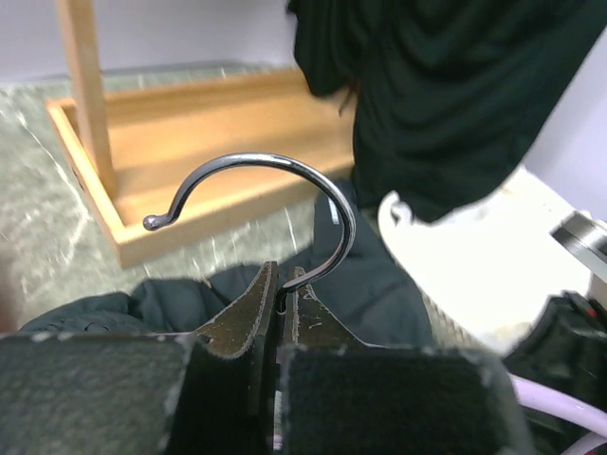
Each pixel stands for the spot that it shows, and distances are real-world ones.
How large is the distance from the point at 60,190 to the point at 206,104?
0.25 m

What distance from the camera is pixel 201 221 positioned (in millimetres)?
427

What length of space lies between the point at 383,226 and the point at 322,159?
209 mm

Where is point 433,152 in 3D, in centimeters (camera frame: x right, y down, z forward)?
(18.7, -11.0, 52.5)

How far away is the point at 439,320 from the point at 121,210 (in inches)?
15.36

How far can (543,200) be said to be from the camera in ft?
1.95

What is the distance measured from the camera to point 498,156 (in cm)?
46.1

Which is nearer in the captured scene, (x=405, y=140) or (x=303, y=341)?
(x=303, y=341)

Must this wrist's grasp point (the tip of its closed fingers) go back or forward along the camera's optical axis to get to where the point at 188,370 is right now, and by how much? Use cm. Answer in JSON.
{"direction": "back", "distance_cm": 11.2}

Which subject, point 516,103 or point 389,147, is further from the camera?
point 389,147

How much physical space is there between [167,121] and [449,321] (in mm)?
473

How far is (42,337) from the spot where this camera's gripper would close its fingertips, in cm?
11.7

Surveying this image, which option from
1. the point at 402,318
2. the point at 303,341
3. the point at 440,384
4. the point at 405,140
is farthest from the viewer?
the point at 405,140

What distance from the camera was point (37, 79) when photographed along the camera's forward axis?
0.55m

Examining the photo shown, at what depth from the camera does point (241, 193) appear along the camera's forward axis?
1.478 ft

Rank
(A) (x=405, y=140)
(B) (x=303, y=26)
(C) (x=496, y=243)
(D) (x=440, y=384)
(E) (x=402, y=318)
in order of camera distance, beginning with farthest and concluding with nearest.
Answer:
1. (B) (x=303, y=26)
2. (A) (x=405, y=140)
3. (C) (x=496, y=243)
4. (E) (x=402, y=318)
5. (D) (x=440, y=384)

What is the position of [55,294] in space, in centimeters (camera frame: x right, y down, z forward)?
(-24.8, 6.5, 36.9)

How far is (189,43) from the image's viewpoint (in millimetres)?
665

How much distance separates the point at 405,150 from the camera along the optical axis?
0.56 metres

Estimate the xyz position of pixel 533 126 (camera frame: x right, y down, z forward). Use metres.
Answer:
(0.269, -0.120, 0.427)

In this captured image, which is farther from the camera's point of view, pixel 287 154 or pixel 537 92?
pixel 287 154

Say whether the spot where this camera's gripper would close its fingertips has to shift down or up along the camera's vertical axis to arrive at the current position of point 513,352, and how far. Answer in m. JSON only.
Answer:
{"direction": "down", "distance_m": 0.073}

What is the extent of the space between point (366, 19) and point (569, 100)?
348 mm

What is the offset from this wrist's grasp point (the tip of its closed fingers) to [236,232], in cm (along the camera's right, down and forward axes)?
(-7.8, -1.4, 32.8)

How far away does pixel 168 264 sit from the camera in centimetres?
42.4

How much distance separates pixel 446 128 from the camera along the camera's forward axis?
50.4 centimetres

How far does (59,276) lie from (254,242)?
21.6cm
